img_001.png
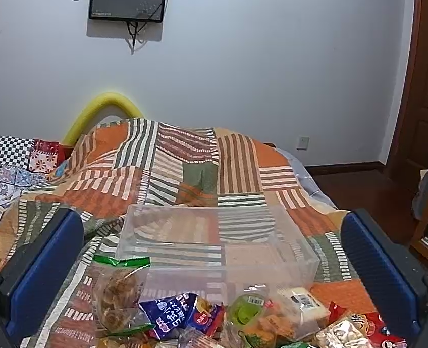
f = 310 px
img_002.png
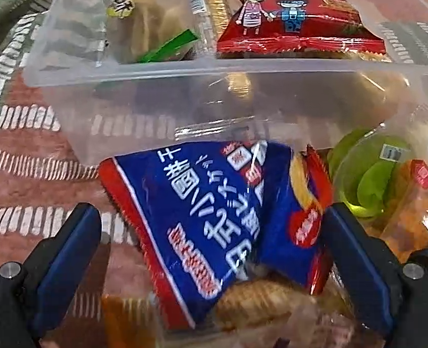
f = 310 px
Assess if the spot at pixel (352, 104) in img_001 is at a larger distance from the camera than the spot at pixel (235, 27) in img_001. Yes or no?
yes
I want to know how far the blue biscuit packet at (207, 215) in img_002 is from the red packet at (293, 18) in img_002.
The distance is about 0.4 ft.
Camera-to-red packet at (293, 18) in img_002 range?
Around 0.5 ft.
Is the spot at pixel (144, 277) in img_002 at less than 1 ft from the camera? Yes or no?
yes
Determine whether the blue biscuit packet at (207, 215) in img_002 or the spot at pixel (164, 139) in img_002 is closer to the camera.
the blue biscuit packet at (207, 215) in img_002
